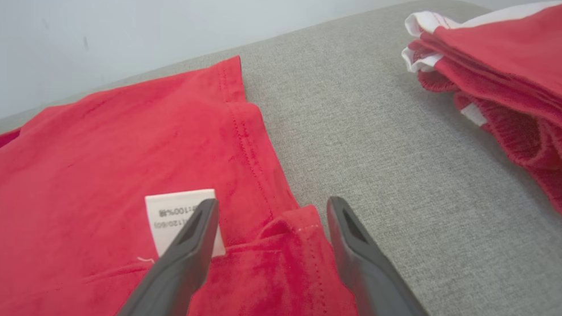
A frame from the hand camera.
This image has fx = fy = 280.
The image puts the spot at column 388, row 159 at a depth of 16 cm.
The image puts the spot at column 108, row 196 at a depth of 15 cm.
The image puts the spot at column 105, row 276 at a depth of 12 cm.
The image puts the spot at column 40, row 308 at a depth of 12 cm.
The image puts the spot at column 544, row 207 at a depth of 13 cm.
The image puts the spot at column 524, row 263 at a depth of 11 cm.
